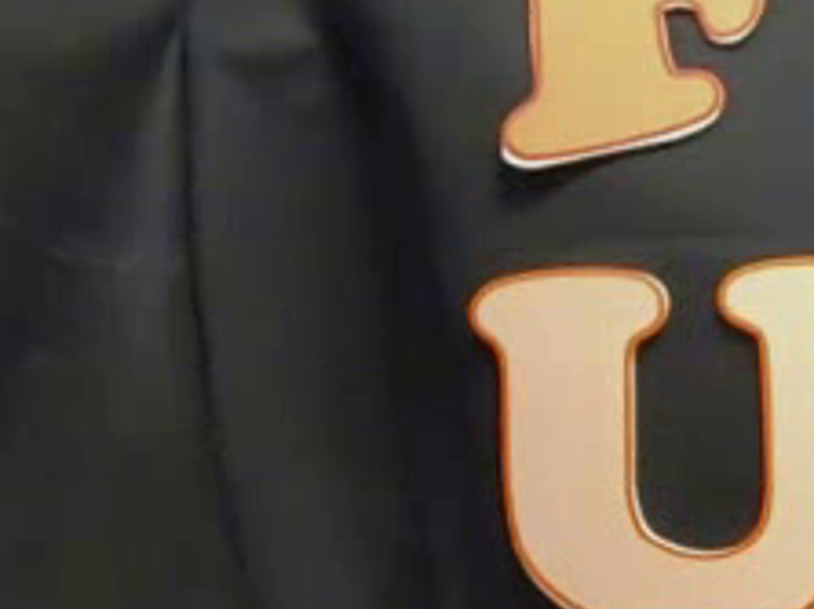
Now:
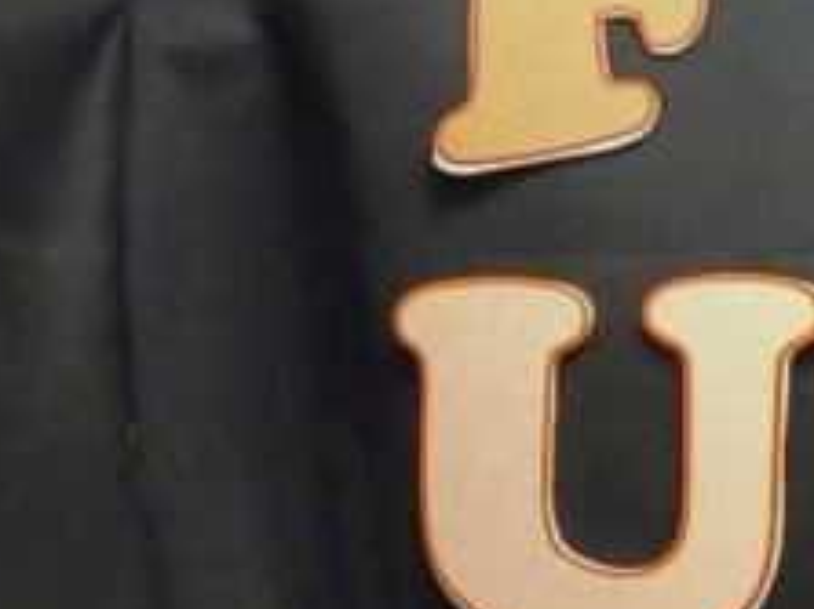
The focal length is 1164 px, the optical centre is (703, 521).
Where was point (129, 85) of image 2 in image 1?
[191, 92]
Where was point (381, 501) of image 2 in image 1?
[465, 493]
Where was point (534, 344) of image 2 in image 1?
[612, 333]
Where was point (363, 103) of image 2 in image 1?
[427, 102]
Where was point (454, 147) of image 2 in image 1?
[522, 142]
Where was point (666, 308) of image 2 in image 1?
[741, 292]
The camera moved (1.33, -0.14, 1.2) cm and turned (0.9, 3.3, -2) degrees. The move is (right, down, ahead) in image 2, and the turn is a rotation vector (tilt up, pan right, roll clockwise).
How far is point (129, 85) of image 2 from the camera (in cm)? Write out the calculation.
In image 1: (191, 92)
Lens distortion: too large to triangulate
Estimated depth ~ 91.5 cm
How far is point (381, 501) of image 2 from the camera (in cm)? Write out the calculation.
In image 1: (465, 493)
Lens distortion: too large to triangulate
Estimated depth ~ 92.5 cm
